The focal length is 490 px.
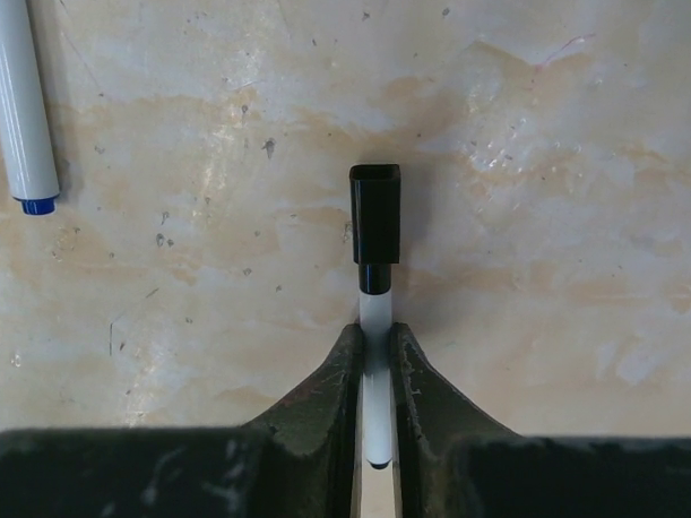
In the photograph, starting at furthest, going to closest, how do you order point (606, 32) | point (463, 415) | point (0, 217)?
point (0, 217) > point (606, 32) > point (463, 415)

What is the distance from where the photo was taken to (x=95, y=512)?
0.105 feet

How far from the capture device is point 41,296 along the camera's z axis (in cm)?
15.1

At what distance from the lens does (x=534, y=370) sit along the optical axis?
155 millimetres

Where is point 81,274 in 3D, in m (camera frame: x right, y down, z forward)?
(-0.075, 0.004, 0.147)

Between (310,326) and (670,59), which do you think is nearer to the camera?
(670,59)

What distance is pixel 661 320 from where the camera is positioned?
14.4cm

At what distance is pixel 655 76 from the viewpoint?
11.3 centimetres

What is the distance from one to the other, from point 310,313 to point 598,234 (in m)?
0.087

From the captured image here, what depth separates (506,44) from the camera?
112mm

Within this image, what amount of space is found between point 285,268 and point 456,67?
0.071 m

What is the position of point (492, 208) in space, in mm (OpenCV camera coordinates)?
(40, -14, 131)

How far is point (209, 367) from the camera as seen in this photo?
0.160 meters

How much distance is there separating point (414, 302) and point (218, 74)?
0.264 ft

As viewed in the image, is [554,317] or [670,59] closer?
[670,59]

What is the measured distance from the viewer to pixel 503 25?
0.363ft

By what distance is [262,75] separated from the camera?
0.119 metres

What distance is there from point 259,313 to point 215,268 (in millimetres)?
19

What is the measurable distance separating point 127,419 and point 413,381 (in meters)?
0.120

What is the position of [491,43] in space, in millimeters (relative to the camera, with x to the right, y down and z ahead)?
(34, -51, 112)

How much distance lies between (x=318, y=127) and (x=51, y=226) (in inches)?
3.10

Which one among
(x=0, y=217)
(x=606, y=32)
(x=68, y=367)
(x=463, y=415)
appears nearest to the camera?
(x=463, y=415)

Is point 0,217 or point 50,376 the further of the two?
point 50,376
